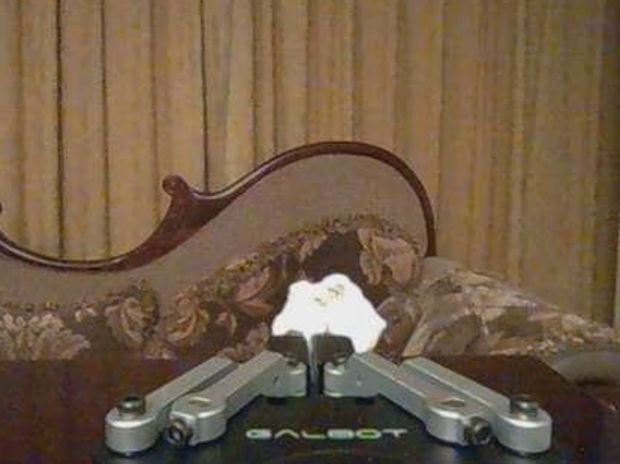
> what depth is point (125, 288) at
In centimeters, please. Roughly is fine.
About 161 centimeters from the camera.
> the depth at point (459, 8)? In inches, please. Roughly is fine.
The depth is 93 inches.
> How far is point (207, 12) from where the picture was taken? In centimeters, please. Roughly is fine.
Its depth is about 221 centimeters.
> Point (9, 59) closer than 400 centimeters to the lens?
Yes
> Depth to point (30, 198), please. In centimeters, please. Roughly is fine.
Point (30, 198) sits about 222 centimeters away.
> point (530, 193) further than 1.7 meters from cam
Yes
